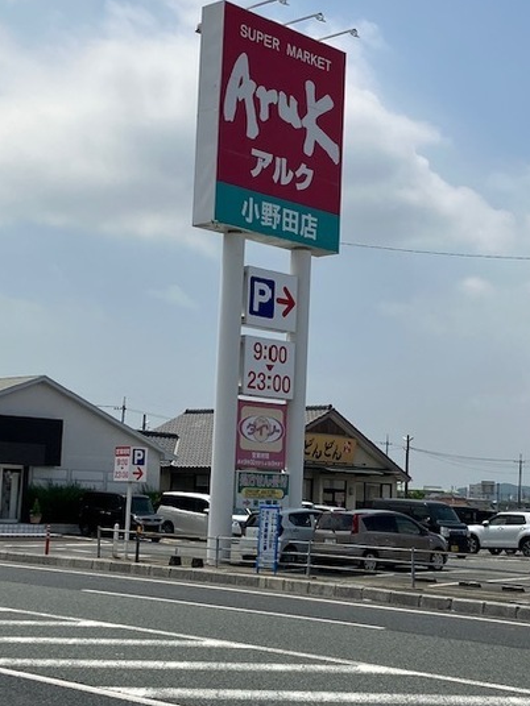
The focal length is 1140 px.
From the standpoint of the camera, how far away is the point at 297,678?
1001 cm

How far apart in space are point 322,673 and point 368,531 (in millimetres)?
15469

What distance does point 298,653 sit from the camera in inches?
460

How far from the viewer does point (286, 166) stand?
27904 mm

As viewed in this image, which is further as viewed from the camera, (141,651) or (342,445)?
(342,445)

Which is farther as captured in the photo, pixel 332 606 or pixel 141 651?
pixel 332 606

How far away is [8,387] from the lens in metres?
44.6

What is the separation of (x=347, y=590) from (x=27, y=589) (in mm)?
5560

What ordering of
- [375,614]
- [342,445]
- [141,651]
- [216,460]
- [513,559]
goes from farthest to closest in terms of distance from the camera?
[342,445]
[513,559]
[216,460]
[375,614]
[141,651]

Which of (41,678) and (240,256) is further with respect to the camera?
(240,256)

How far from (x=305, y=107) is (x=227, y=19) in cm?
310

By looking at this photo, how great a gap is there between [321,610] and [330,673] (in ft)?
22.4

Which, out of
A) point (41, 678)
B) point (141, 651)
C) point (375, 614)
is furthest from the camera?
point (375, 614)

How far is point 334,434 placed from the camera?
55155mm

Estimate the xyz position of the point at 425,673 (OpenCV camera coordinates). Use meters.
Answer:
(1.48, 2.97, 10.59)

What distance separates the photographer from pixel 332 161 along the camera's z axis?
29.1 meters

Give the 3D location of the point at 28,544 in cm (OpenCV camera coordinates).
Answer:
(-708, 574, 3427)

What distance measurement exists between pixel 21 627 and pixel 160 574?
11.0 meters

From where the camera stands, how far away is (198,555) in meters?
30.7

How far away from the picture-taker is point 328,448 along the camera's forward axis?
54.6 meters

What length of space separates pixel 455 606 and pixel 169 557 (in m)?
10.7

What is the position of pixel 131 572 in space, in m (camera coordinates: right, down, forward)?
(-2.87, 4.71, 24.58)

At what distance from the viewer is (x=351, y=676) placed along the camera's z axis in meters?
10.3
